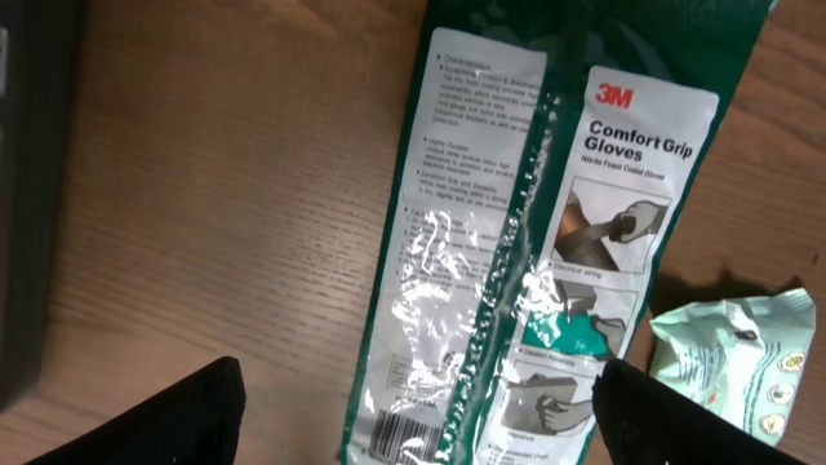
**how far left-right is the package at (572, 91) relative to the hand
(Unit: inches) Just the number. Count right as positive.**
2.6

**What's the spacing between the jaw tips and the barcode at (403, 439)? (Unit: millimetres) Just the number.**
155

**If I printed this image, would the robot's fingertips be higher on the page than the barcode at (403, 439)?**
yes

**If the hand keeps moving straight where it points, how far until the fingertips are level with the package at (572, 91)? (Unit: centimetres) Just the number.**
11.5

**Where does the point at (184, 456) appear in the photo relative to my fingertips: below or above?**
below

